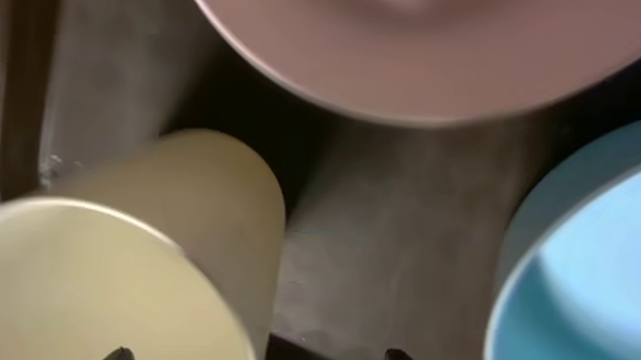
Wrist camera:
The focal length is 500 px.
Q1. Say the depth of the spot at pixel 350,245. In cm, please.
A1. The spot at pixel 350,245 sits about 18.0cm away.

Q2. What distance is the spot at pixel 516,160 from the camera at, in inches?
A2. Approximately 6.4in.

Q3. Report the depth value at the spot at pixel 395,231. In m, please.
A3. The camera is 0.176m from the spot at pixel 395,231.

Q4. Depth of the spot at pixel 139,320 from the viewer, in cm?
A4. The spot at pixel 139,320 sits about 13.7cm away.

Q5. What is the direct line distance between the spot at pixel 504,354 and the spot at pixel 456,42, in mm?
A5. 86mm or so.

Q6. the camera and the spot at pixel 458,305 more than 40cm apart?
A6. No.

